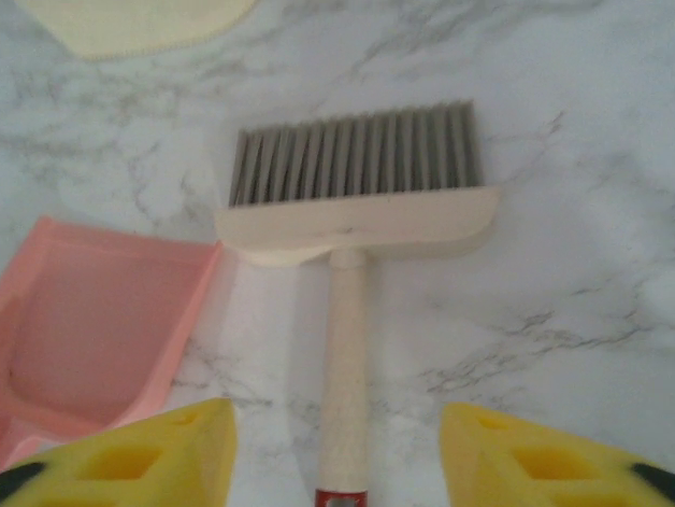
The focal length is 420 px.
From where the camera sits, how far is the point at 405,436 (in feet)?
0.660

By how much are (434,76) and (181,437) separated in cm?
27.2

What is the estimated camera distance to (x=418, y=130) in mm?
266

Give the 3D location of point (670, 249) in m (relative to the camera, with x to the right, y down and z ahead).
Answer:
(0.165, -0.002, 0.208)

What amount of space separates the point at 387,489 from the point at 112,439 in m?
0.157

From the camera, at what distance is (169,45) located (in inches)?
13.80

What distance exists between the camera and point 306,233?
23.1cm

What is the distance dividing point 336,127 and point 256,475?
20.9cm

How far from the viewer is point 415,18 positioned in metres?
0.305

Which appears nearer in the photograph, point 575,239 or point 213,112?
point 575,239

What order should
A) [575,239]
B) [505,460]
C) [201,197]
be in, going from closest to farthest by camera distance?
[505,460] < [575,239] < [201,197]

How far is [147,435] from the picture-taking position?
0.241 ft

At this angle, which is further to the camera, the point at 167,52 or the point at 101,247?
the point at 167,52

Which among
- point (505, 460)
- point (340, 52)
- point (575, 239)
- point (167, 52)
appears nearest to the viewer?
point (505, 460)

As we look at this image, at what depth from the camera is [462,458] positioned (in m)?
0.079

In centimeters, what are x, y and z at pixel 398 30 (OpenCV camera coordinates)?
(4.4, -16.0, 30.4)

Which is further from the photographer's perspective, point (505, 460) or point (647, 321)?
point (647, 321)

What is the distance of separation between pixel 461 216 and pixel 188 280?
16.6cm

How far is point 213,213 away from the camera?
0.909 feet

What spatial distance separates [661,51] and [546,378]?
209 mm

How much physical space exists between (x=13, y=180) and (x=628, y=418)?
43.3 centimetres

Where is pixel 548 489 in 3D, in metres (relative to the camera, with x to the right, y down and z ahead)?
(0.030, 0.033, 0.059)

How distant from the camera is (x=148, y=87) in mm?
339
